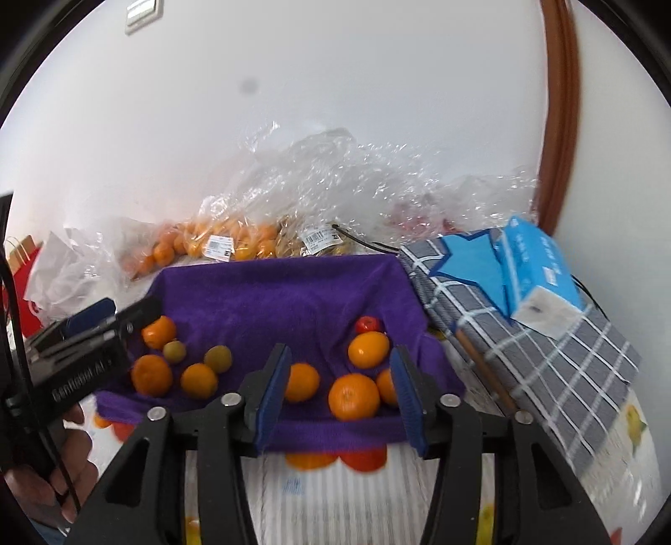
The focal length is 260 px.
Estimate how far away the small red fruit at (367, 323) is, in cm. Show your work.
Physical span: about 2.5 cm
Opposite edges: (355, 325), (380, 323)
Span in pixels = sqrt((380 - 355)^2 + (325 - 323)^2) = 25 px
Distance = focal length * physical span / span in pixels = 260 * 2.5 / 25 = 26.0 cm
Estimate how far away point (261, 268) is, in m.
0.315
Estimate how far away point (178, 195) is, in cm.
40.4
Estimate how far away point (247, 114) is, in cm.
34.1
